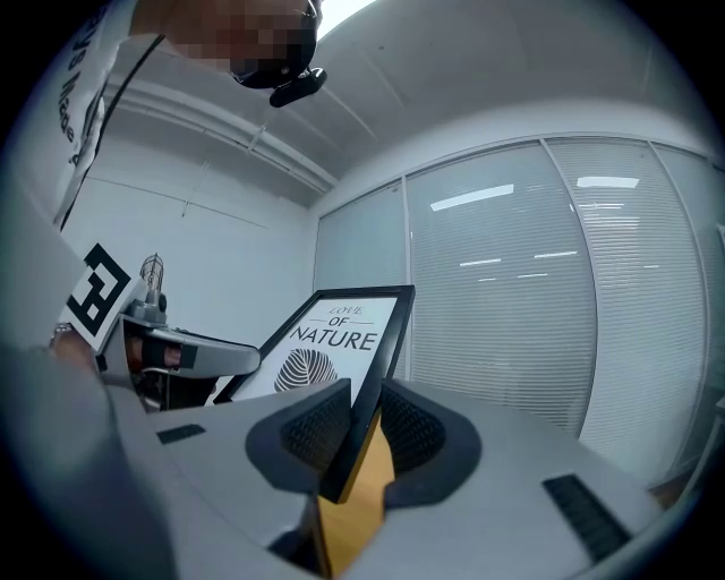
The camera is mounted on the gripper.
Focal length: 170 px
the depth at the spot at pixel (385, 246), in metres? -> 1.337 m
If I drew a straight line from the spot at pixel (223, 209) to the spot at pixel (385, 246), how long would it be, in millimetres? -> 1647 mm
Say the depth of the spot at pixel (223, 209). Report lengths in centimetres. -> 133.4 cm
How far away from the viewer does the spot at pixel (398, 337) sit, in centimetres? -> 13.6 cm
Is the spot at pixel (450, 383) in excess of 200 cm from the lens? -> no
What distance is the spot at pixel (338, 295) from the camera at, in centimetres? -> 19.4 cm
